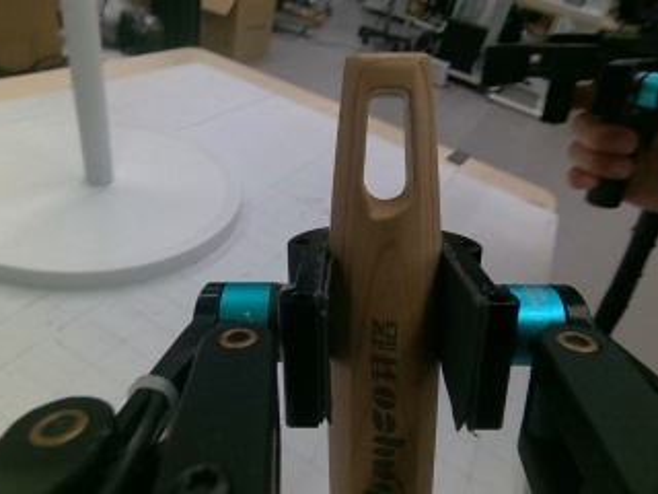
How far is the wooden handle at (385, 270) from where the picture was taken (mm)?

77 mm or so.

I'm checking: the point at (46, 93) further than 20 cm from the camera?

yes

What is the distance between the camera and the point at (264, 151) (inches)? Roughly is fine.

18 in, roughly.

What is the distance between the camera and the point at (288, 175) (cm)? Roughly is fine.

The camera is 42 cm from the point at (288, 175).

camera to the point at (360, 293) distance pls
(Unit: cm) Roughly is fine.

The depth is 8 cm.

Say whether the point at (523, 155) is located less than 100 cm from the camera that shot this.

no

